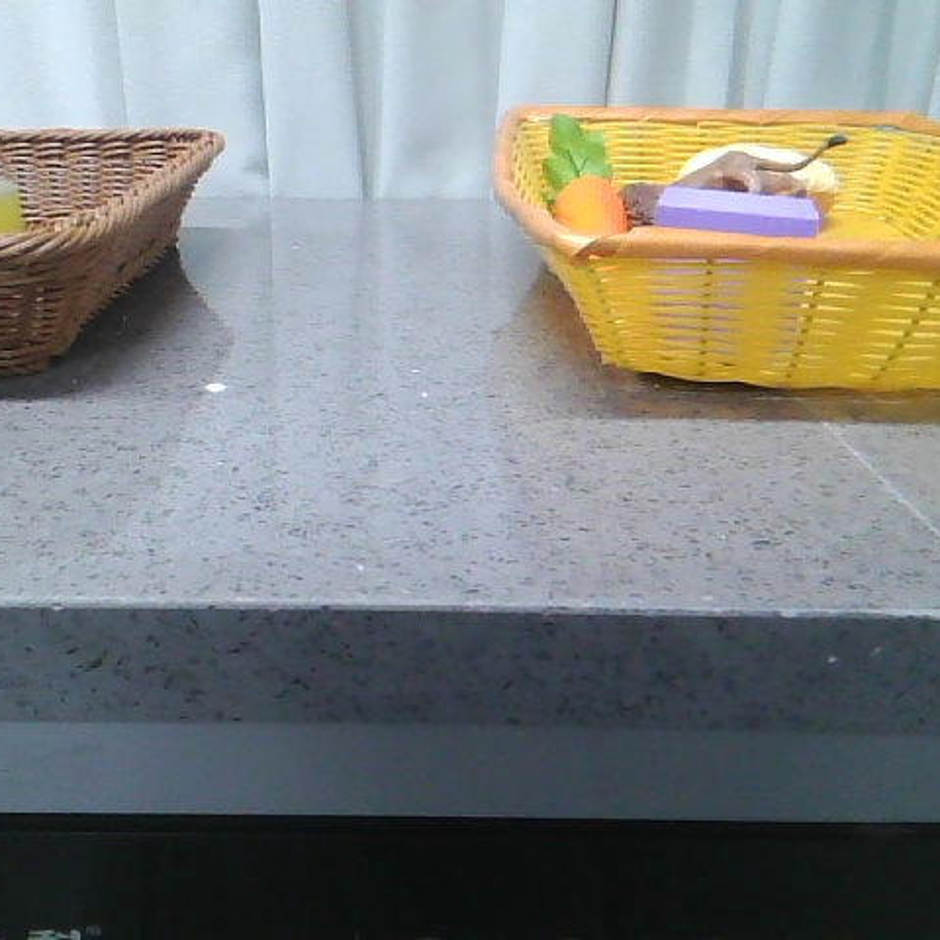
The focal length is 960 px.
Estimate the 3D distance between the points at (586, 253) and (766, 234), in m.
0.089
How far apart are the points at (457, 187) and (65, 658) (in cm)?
67.2
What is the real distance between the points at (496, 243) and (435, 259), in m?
0.056
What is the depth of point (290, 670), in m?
0.259
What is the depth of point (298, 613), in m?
0.253
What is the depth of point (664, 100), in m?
0.815
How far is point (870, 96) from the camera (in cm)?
82.4
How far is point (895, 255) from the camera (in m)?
0.324
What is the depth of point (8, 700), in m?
0.266
